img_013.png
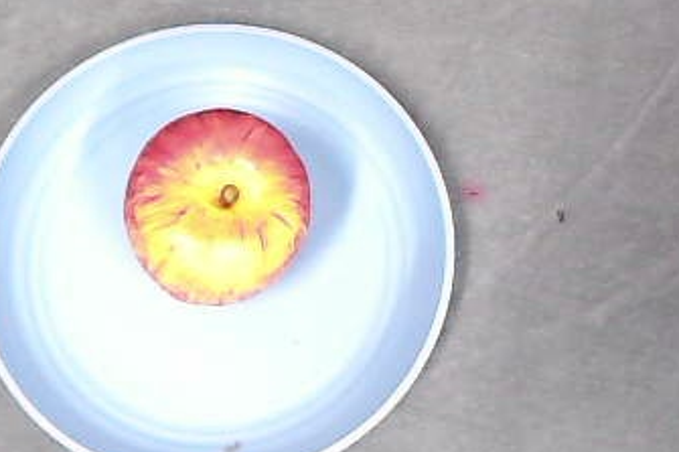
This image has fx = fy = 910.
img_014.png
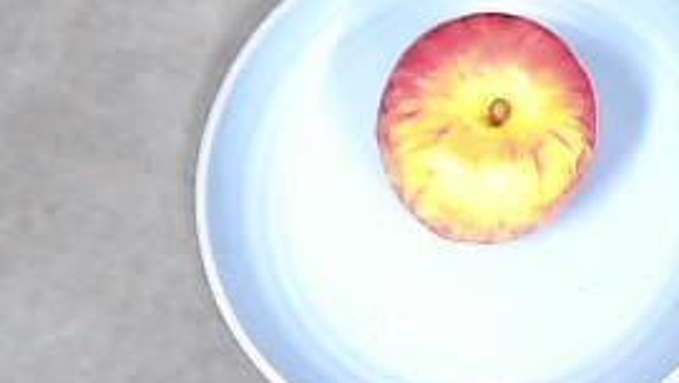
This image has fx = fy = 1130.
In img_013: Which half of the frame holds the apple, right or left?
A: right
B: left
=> B
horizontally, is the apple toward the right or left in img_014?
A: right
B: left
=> A
